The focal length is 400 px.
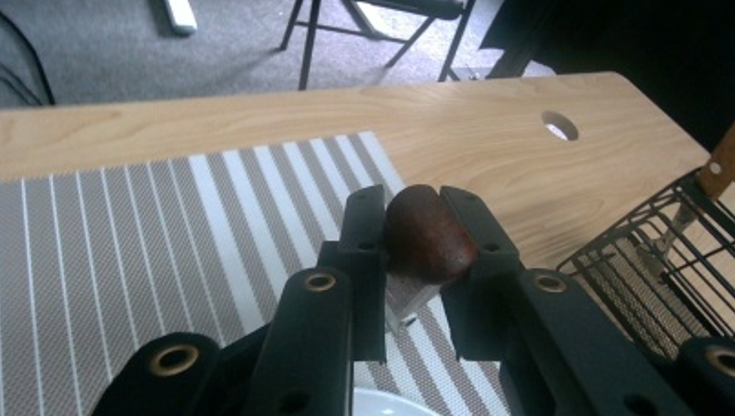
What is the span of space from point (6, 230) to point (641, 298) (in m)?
0.437

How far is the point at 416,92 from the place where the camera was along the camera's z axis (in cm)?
40.7

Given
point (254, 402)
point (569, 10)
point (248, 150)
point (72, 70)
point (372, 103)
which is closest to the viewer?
point (254, 402)

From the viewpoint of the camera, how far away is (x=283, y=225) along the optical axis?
265 millimetres

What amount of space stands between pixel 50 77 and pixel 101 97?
0.140m

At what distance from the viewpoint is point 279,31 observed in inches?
57.80

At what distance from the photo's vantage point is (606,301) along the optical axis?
309mm

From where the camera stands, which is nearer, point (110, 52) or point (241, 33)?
point (110, 52)

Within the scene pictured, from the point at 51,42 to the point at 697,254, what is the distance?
149.7 cm

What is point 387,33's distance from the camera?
1.653 metres

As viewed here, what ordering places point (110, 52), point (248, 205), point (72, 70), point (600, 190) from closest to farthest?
1. point (248, 205)
2. point (600, 190)
3. point (72, 70)
4. point (110, 52)

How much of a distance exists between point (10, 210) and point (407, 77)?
57.33 inches

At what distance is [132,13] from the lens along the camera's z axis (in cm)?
129.1

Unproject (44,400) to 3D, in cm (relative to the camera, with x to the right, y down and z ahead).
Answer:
(-14.2, 8.5, 17.5)

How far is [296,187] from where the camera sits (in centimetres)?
28.8

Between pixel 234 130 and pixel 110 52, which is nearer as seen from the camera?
pixel 234 130

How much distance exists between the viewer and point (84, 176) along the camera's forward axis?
242 millimetres

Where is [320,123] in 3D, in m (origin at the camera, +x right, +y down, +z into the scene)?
(-0.040, -0.072, 0.335)

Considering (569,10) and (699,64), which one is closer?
(699,64)

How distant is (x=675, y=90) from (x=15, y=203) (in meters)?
1.594

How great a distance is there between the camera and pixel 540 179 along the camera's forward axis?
38.3 cm

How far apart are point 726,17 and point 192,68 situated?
1.568m

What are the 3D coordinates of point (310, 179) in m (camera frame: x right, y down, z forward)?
(-0.042, -0.021, 0.295)
